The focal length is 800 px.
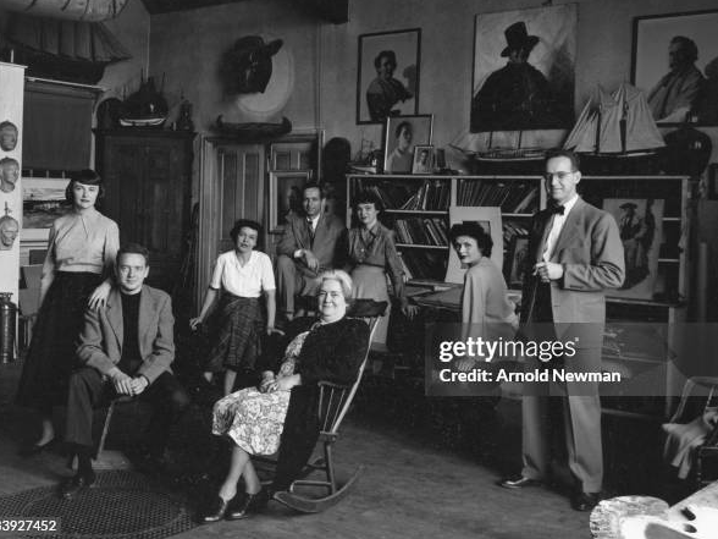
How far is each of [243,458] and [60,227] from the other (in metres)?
1.86

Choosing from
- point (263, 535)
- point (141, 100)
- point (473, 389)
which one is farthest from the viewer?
point (141, 100)

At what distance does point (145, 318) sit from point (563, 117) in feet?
13.7

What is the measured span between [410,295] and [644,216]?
76.3 inches

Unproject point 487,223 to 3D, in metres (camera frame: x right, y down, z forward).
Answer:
(1.11, -0.40, 6.93)

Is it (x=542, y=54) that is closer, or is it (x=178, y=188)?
(x=542, y=54)

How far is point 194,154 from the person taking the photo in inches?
372

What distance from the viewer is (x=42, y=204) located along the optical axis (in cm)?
833

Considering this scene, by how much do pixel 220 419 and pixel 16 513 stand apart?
3.32ft

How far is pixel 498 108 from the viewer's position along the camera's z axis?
7250 millimetres

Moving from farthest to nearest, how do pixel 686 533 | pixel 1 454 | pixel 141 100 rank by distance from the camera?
pixel 141 100, pixel 1 454, pixel 686 533

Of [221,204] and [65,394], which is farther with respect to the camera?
[221,204]

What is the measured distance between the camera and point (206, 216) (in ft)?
31.0

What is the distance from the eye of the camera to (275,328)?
6043mm

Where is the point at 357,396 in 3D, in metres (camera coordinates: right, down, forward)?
(-0.01, 0.98, 6.22)

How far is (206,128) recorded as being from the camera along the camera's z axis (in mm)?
9385

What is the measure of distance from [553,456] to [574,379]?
38.5 inches

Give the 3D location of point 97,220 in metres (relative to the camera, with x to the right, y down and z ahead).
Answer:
(-1.51, -0.28, 4.62)

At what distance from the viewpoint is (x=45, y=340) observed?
458 cm

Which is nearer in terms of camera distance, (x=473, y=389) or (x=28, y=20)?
(x=473, y=389)

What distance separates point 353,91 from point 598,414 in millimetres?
5034

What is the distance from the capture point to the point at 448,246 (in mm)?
7177

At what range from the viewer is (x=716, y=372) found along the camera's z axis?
5642mm
